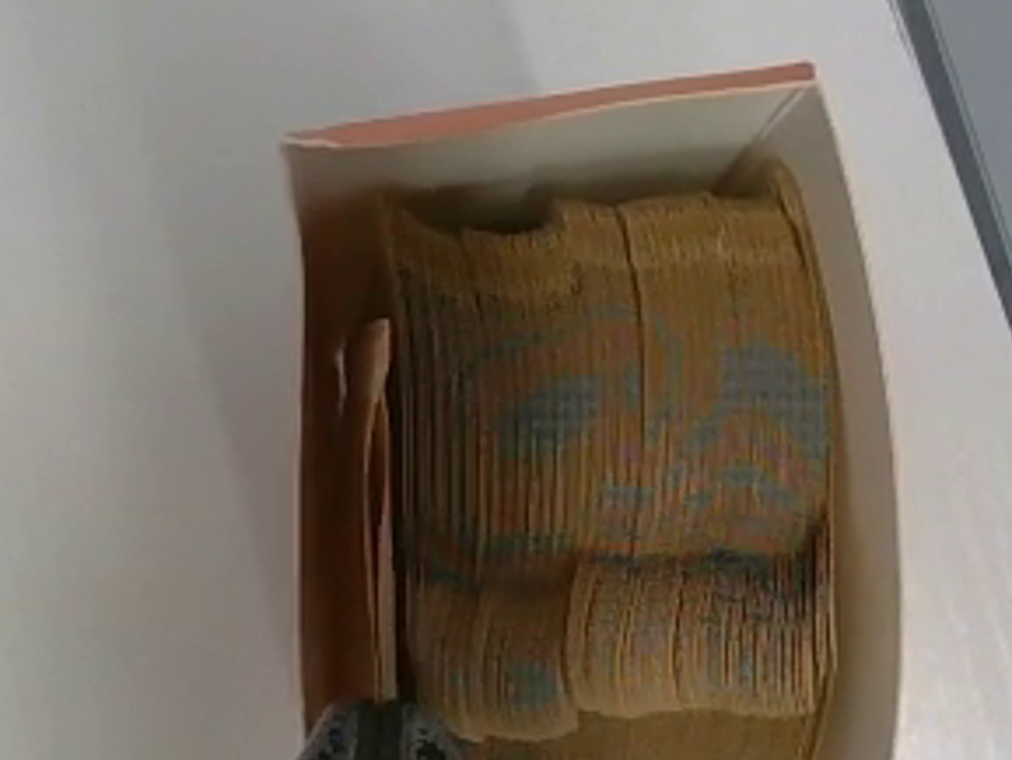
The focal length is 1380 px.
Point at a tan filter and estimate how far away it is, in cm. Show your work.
Position in the image: (621, 362)
Edges: (399, 588), (826, 568)
Span in the image = sqrt((826 - 399)^2 + (588 - 568)^2) = 427 px
Actual span ≈ 4.5 cm
Distance from the camera = focal length * actual span / span in the image = 1380 * 4.5 / 427 = 14.5 cm
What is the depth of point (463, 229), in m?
0.148
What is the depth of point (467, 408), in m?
0.145
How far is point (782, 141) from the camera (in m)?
0.140
